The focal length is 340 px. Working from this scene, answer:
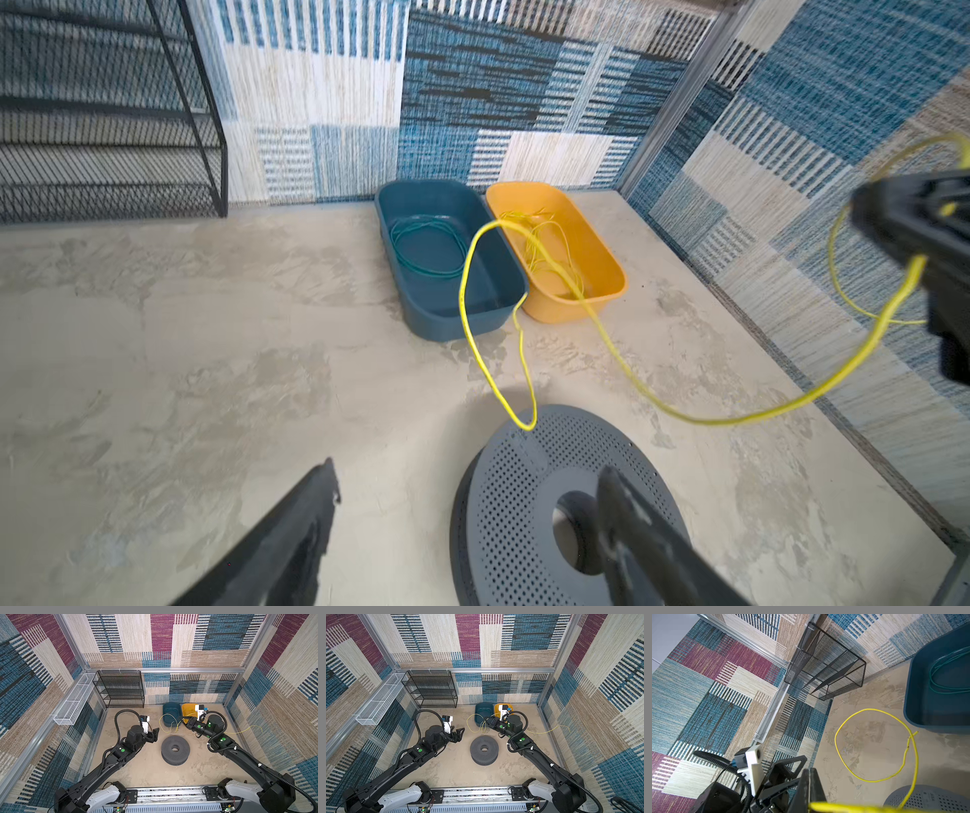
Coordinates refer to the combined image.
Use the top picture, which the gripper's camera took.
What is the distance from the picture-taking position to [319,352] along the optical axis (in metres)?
0.387

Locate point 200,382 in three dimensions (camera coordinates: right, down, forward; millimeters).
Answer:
(-264, 84, 339)

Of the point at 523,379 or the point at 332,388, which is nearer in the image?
the point at 332,388

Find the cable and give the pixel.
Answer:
[462,293]

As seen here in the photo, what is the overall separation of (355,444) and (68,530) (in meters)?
0.209

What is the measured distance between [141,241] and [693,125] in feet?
3.070

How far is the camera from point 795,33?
0.532m

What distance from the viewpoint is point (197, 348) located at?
35.8cm

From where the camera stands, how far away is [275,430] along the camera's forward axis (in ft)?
1.080

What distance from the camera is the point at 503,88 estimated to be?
0.552 m

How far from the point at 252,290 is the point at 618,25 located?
0.661 m

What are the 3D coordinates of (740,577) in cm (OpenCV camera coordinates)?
(28.4, 27.5, 35.0)

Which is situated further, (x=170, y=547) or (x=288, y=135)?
(x=288, y=135)

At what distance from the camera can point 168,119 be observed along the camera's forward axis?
0.395 m

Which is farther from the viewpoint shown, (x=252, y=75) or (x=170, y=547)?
(x=252, y=75)

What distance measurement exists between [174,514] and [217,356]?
5.39 inches

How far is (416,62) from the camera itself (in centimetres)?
47.5

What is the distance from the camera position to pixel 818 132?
52.5 centimetres
